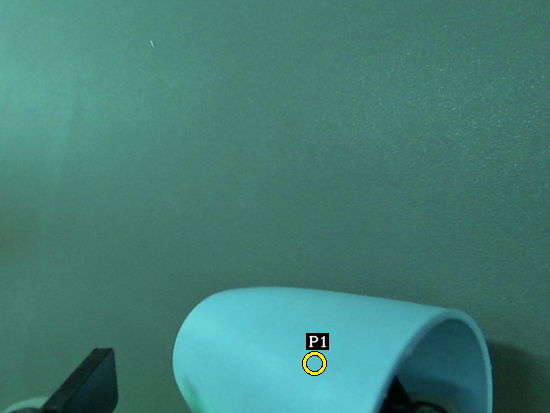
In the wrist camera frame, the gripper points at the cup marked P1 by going up.
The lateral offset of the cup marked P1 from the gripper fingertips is 0.024 metres to the right.
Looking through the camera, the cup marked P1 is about 0.113 metres away.
